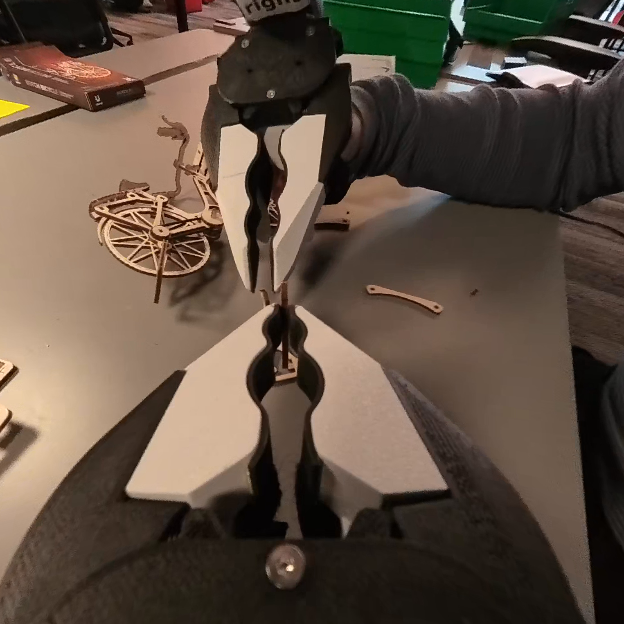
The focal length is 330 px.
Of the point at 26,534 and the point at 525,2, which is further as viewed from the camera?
the point at 525,2

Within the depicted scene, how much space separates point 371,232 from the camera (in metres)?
0.313

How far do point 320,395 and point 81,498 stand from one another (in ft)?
0.200

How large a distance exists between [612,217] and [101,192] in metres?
2.438

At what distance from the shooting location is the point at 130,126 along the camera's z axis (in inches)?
16.25

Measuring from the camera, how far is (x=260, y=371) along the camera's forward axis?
0.315ft

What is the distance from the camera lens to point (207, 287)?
0.782ft

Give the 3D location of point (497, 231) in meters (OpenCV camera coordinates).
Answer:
(0.174, -0.073, 0.337)

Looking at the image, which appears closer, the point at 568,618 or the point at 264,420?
the point at 568,618

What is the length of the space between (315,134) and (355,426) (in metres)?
0.175

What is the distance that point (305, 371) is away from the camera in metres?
0.106

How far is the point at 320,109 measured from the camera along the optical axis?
0.201 metres

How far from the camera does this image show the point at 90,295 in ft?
0.717

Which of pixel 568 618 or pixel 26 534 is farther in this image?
pixel 26 534

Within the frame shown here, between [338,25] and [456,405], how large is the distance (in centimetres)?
58.0

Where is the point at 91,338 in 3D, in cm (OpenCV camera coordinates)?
(-13.8, 1.8, 19.5)

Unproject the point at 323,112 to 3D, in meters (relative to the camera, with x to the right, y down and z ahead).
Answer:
(0.005, -0.111, 0.200)

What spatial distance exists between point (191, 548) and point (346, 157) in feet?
0.915

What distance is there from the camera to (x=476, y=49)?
0.912m

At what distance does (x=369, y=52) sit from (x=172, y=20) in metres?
4.889

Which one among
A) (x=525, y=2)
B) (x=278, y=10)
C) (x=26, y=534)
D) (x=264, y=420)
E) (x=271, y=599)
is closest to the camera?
(x=271, y=599)

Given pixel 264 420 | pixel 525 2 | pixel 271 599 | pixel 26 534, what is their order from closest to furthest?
1. pixel 271 599
2. pixel 264 420
3. pixel 26 534
4. pixel 525 2

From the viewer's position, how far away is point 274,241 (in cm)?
18.7
